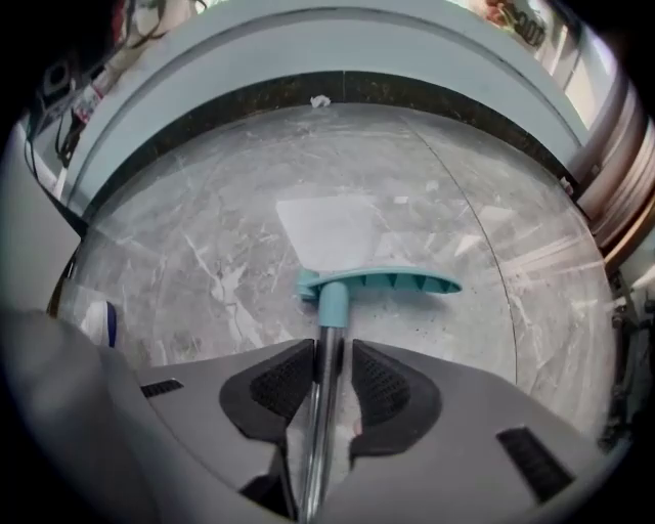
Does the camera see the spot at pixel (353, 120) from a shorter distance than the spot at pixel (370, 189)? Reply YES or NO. NO.
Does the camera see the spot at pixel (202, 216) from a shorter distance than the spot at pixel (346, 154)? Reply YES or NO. YES.
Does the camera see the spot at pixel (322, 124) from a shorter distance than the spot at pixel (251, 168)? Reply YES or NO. NO.
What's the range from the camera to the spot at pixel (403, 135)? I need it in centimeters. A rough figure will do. Around 24 centimeters.
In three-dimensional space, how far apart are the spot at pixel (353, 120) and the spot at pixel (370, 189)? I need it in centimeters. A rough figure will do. Roughly 26 centimeters.
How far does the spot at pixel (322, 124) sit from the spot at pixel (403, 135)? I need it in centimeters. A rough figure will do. About 17 centimeters.
